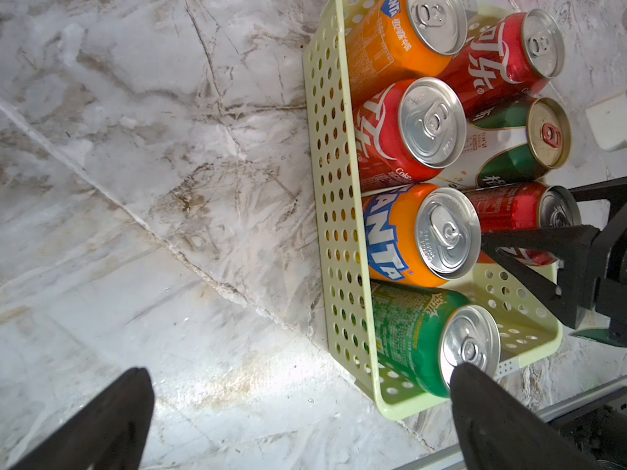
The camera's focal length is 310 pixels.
Tell me which way, left or right, the TCP should go for the red can at pixel (512, 59). Tell me briefly. Answer: The red can at pixel (512, 59)? right.
For alignment with the dark green can at pixel (435, 331), would you move the gripper left or right? Tell me briefly. Answer: Right, no doubt.
If the end effector travels 5.2 inches straight along where it's pointed, does it stop short of the dark green can at pixel (435, 331)? Write 1 for yes and 0 for no. Answer: 0
Q: lateral offset of the basket at pixel (530, 329) from the end effector's fingertips. Tell me briefly. Answer: Should be 8.8 inches to the right.
